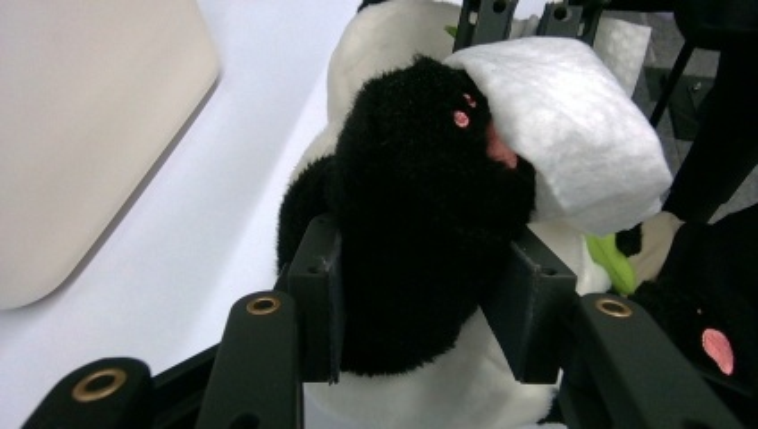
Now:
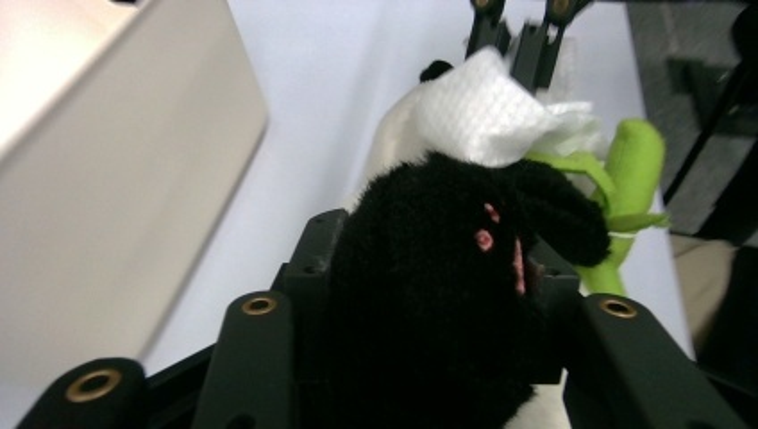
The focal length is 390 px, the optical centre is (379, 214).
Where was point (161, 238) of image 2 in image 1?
[87, 166]
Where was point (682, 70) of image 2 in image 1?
[660, 79]
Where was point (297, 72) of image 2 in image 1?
[255, 33]
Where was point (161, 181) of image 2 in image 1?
[87, 105]
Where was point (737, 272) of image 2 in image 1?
[682, 241]
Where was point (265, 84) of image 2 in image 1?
[222, 44]
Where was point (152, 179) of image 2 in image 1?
[75, 100]
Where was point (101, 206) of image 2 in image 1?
[7, 111]
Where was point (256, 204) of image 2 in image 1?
[199, 151]
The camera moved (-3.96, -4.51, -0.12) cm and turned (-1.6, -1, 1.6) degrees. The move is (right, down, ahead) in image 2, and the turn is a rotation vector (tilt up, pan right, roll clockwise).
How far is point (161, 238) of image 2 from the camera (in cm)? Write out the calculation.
In image 1: (87, 166)
Lens distortion: small
Without the rotation = (87, 166) rotated by (1.6, 1, -1.6) degrees = (95, 164)
Disparity in y = 164 - 238 = -74 px
Pixels from centre = 164 - 214 = -50 px
Depth = (focal length · move down - pixels from centre · move ahead) / disparity = (390 · (-4.51) - (-50) · (-0.12)) / (-74) = (-1758.9 - 6) / (-74) = -1764.9 / (-74) = 23.9 cm
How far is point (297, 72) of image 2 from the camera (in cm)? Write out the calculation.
In image 1: (255, 33)
Lens distortion: small
Without the rotation = (255, 33) rotated by (1.6, 1, -1.6) degrees = (256, 24)
Disparity in y = 24 - 72 = -48 px
Pixels from centre = 24 - 214 = -190 px
Depth = (focal length · move down - pixels from centre · move ahead) / disparity = (390 · (-4.51) - (-190) · (-0.12)) / (-48) = (-1758.9 - 22.8) / (-48) = -1781.7 / (-48) = 37.1 cm
